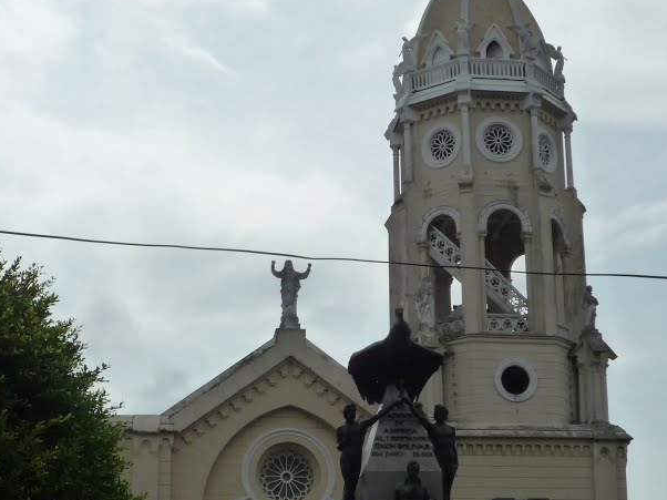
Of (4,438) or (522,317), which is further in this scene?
(522,317)

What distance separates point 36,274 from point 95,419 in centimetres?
275

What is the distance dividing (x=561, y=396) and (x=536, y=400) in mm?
895

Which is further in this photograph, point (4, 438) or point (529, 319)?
point (529, 319)

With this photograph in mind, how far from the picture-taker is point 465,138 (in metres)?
47.7

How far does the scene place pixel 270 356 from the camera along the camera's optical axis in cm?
4466

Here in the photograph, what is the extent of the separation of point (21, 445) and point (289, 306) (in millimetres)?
27047

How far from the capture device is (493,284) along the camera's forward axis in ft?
158

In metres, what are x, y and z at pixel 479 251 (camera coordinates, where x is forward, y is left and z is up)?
(46.55, -4.84, -0.04)

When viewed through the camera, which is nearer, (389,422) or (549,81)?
(389,422)

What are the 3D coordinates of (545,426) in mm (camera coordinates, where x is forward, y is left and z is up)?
(45737, -6926, -5755)

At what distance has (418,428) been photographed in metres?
20.2

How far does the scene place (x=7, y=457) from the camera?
19.0 meters

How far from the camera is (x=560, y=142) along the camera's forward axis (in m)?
50.0

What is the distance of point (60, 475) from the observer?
20.3 meters

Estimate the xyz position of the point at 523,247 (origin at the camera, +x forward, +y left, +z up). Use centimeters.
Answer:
(4965, -673, 8)

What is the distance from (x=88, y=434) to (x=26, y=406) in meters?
2.24

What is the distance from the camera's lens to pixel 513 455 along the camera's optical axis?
45.1m

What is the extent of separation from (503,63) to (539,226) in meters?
5.99

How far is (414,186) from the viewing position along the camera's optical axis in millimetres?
48787

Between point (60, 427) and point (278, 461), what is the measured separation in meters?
24.3
